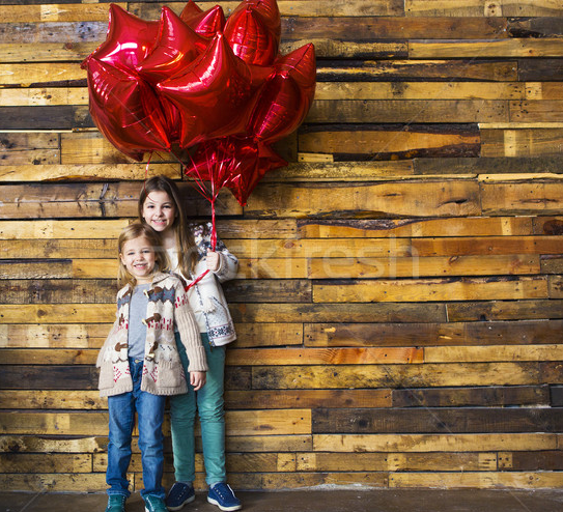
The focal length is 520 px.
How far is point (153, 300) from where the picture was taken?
7.31 feet

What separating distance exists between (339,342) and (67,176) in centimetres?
158

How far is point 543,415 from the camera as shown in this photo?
256 cm

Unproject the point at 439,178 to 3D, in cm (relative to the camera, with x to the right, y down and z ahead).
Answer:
(79, -39, 264)

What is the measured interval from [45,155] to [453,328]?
2209 mm

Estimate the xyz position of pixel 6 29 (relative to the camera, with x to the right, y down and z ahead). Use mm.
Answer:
(-1395, -1150, 2645)

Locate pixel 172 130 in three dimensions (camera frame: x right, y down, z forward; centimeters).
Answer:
(-44, -51, 214)

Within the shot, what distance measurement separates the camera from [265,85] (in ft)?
6.70

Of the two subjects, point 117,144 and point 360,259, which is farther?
point 360,259

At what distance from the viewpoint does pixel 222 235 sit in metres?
2.56

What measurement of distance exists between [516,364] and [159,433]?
1.73 metres

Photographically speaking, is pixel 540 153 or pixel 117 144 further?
pixel 540 153

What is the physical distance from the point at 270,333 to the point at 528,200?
4.75 ft

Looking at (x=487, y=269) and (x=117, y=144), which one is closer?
(x=117, y=144)

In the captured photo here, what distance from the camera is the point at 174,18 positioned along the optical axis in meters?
1.84

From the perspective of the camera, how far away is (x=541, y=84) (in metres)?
2.67

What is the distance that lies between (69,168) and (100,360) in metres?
0.99

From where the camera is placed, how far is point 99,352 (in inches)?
99.2

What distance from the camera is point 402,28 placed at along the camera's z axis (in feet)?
8.72

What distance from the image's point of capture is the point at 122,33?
2.02 m

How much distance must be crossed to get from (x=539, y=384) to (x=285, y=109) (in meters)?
1.81
